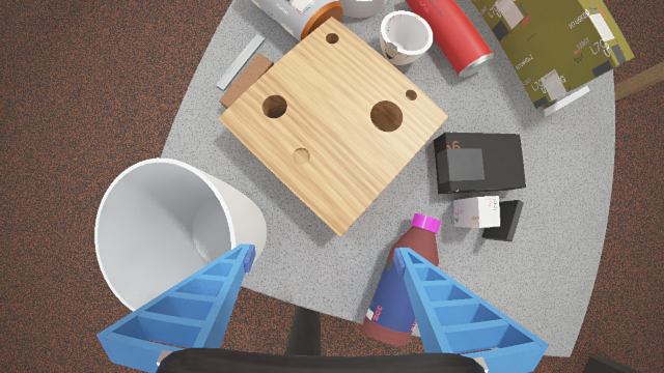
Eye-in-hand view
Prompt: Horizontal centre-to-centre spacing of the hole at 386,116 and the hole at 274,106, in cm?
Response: Roughly 11.1 centimeters.

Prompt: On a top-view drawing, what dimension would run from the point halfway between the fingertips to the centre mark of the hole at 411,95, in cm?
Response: Roughly 16.7 centimeters.

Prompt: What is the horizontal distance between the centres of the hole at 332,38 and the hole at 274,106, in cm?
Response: Roughly 9.8 centimeters.

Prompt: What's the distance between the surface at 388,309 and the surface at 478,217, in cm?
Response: Roughly 12.6 centimeters.

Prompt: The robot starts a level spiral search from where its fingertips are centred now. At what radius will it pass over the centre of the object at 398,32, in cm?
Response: Roughly 23.7 centimeters.

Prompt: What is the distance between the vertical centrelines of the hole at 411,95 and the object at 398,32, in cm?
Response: Roughly 7.8 centimeters.

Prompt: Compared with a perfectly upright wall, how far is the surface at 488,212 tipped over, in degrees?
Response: Roughly 90 degrees.

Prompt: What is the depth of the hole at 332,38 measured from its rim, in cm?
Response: Roughly 1.9 centimeters.

